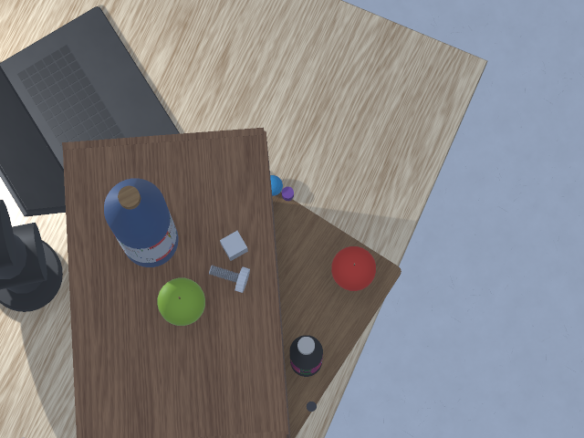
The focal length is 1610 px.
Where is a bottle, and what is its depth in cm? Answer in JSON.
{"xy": [141, 222], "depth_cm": 225.5}
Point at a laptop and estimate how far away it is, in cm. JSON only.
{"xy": [68, 105], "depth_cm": 311.0}
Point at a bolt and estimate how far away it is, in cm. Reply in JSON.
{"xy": [232, 276], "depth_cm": 247.8}
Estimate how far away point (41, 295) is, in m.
3.013
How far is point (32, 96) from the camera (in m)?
3.116
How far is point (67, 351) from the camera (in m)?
3.026
